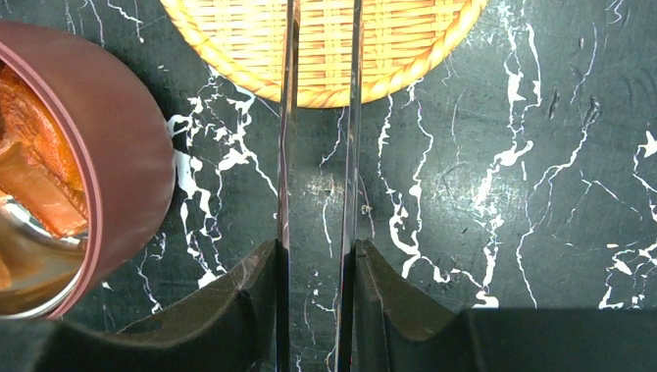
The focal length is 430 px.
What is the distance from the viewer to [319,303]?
0.282m

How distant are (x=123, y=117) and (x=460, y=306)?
224 mm

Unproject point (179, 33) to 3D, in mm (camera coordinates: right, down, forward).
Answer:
(-84, -86, 246)

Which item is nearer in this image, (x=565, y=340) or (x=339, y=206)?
(x=565, y=340)

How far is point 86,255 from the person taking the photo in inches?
6.99

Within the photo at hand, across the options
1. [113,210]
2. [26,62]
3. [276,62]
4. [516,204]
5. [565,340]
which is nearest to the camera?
[565,340]

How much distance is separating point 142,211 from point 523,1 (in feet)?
0.738

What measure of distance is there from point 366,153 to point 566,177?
11.8 centimetres

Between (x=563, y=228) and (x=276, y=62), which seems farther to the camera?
(x=563, y=228)

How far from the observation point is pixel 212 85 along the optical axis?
0.825ft

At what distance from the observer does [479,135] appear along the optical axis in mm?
244

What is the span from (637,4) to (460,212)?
14.2 centimetres

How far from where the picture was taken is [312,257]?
273 mm

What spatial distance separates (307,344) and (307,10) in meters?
0.211

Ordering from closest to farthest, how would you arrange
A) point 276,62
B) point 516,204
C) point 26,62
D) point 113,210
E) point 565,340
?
1. point 565,340
2. point 26,62
3. point 113,210
4. point 276,62
5. point 516,204

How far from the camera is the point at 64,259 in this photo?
25.8 cm

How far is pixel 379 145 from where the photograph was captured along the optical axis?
251 millimetres

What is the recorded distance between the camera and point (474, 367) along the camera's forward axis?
37 mm

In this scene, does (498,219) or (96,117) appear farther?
(498,219)

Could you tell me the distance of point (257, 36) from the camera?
0.226 meters

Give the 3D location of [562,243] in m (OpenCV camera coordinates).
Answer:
(0.143, 0.035, 0.255)

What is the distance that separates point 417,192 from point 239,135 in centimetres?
11.2

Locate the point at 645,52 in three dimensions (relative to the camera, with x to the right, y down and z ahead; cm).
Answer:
(17.0, -7.1, 22.4)
